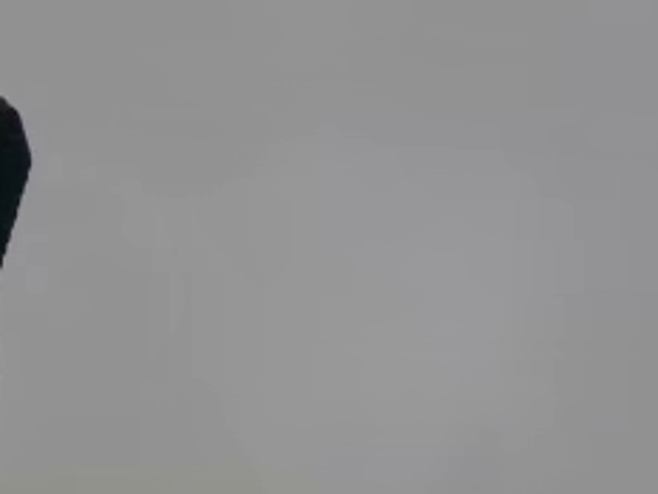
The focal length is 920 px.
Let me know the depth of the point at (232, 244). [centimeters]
Approx. 29.5 cm
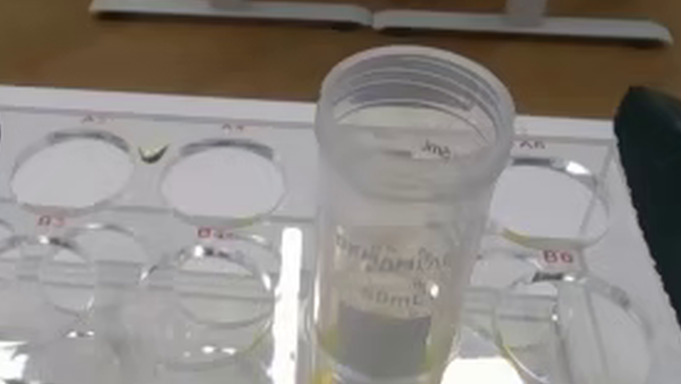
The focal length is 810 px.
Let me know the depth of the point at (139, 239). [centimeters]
Approx. 18.1 cm
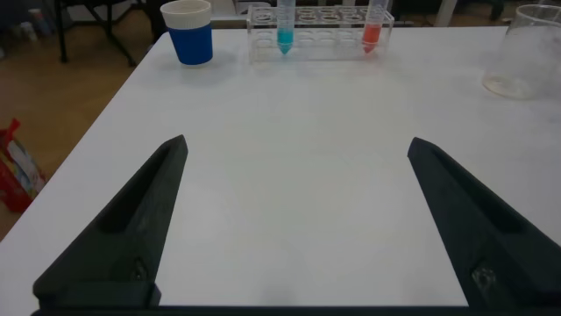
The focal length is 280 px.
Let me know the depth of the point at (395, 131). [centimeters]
Approx. 35.6 cm
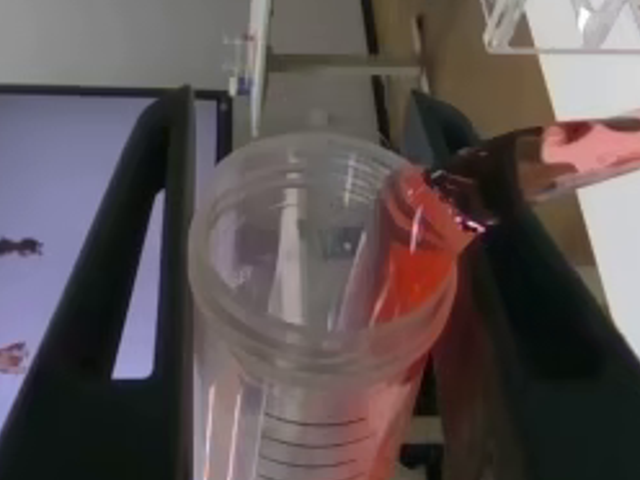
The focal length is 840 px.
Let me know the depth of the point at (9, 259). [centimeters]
Approx. 301.3 cm
